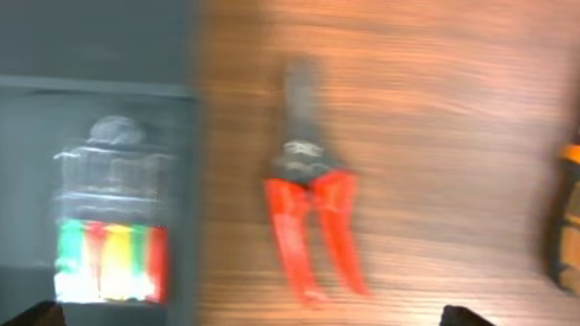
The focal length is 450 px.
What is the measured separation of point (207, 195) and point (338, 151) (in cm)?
9.5

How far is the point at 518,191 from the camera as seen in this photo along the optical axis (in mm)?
332

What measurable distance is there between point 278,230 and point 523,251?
7.14 inches

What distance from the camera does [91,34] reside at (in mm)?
214

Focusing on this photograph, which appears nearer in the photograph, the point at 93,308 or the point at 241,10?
the point at 241,10

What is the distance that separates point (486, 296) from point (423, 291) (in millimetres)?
48

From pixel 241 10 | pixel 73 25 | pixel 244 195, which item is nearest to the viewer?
pixel 73 25

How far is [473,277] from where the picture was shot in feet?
1.123

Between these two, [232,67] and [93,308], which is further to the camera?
[93,308]

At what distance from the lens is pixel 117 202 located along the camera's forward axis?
0.299 m

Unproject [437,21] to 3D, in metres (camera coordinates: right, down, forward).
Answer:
(0.095, -0.092, 0.301)

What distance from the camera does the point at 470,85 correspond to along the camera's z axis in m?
0.313

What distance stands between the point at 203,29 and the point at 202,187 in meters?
0.104

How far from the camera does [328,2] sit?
29.1 cm

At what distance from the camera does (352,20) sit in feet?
0.968

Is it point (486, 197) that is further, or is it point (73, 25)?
point (486, 197)

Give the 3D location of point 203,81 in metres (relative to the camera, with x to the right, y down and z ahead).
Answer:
(-0.057, -0.053, 0.292)

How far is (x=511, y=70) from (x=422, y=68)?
0.061 metres

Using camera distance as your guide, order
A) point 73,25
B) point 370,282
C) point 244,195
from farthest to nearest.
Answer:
point 370,282 → point 244,195 → point 73,25

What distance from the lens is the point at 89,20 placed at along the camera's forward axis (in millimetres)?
216

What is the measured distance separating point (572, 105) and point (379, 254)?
167mm

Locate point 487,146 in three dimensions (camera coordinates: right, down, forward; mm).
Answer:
(135, -11, 323)

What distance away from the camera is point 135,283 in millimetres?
309
